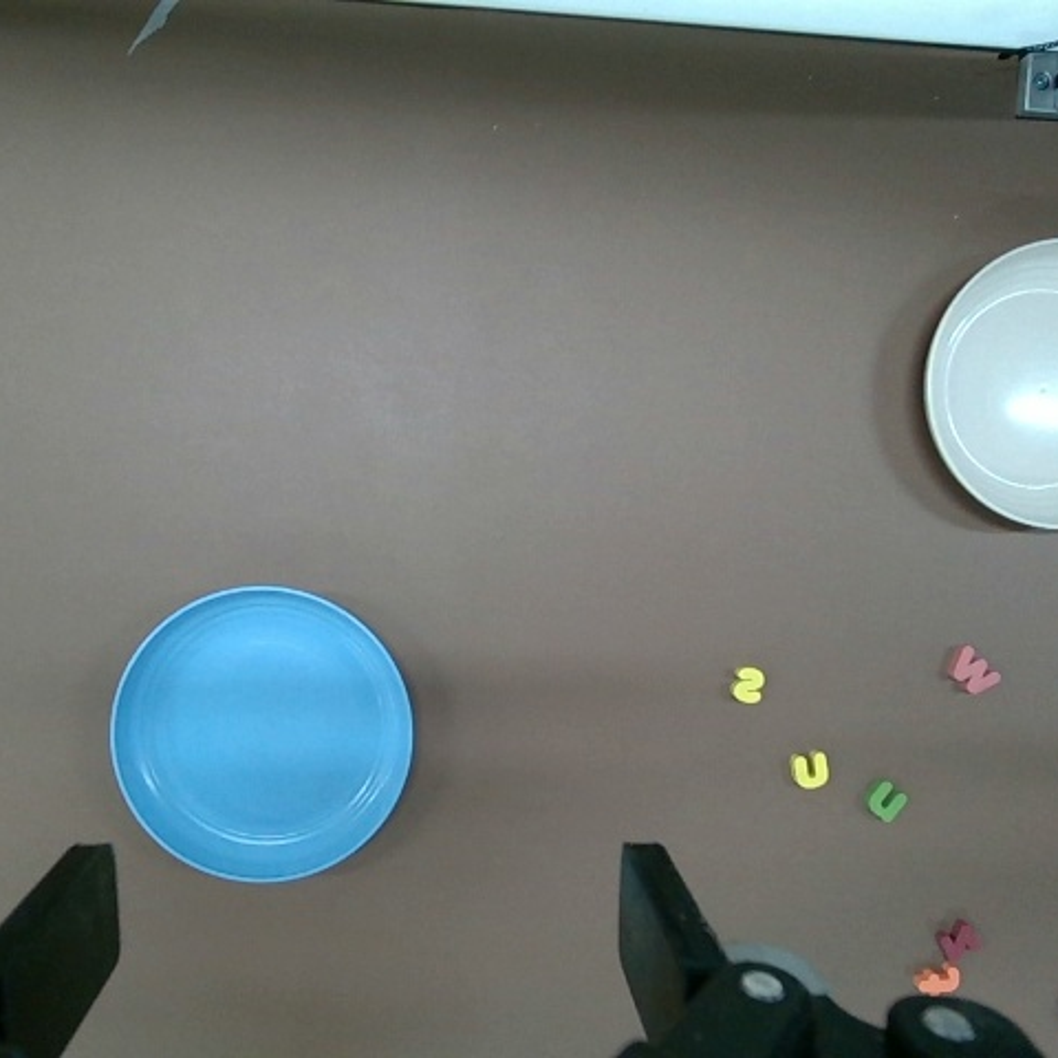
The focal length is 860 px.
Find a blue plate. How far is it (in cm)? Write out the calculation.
Position in the image: (265, 721)
Edges: (113, 733), (411, 733)
Span in pixels = 411 − 113 = 298 px
Real span ≈ 19.7 cm
Distance from the camera = focal length × real span ÷ span in pixels = 860 × 19.7 ÷ 298 = 56.9 cm
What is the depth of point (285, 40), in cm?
56.8
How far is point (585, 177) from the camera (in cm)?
58.1
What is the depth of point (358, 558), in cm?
58.5
